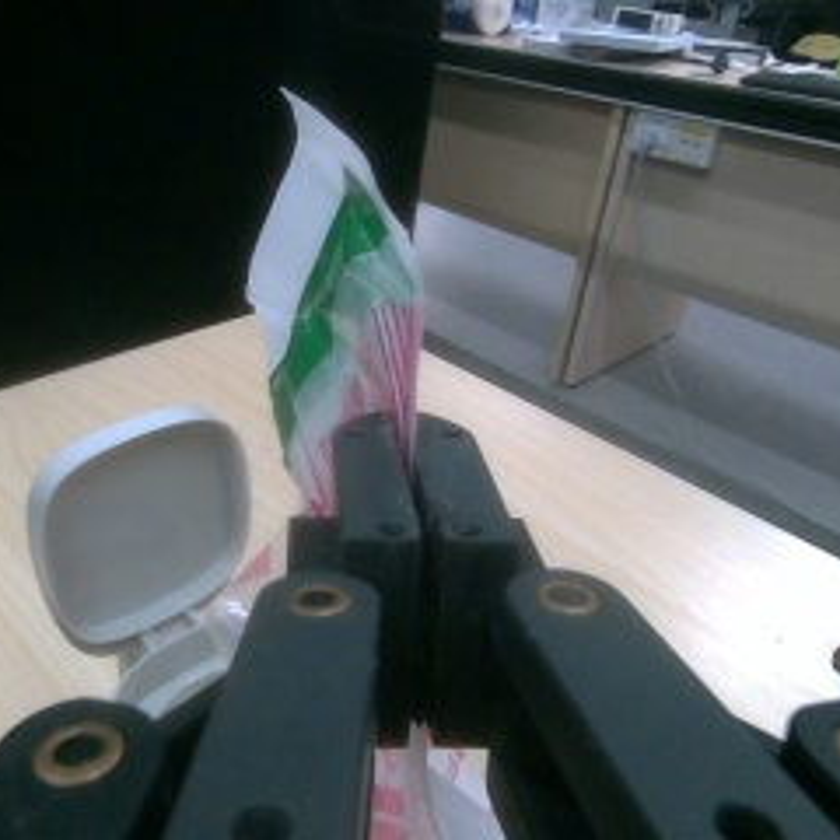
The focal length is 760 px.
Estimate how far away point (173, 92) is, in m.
1.045
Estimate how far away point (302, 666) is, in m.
0.061
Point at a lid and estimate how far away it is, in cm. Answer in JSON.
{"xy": [138, 502], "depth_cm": 24.1}
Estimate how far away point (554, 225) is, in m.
1.863
